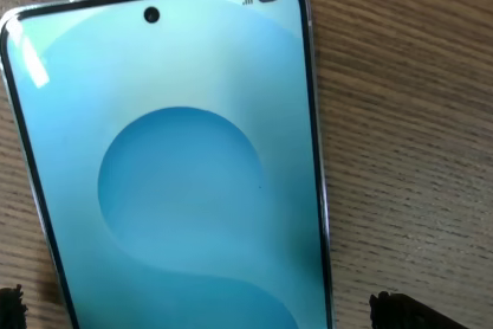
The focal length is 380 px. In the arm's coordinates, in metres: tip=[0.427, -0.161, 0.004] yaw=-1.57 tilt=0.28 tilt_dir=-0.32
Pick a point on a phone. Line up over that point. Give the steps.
Phone: at (161, 75)
Going straight down, the gripper lands at: (201, 295)
Gap right in the picture ≈ -0.010 m
Gap up in the picture ≈ 0.058 m
Picture right, in the arm's axes = (cos(yaw), sin(yaw)) = (cos(-1.57), sin(-1.57)) = (0.001, -1.000)
Picture up, in the arm's axes = (-sin(yaw), cos(yaw)) = (1.000, 0.001)
Move = gap right × picture right + gap up × picture up = -0.010 × (0.001, -1.000) + 0.058 × (1.000, 0.001) = (0.058, 0.010) m
Goal = tip + move = (0.427, -0.161) + (0.058, 0.010) = (0.485, -0.151) m
Length of the move = √(0.058² + 0.010²) = 0.059 m
Lined up before moving (within 0.02 m)? 0.059 ≥ 0.02, so no
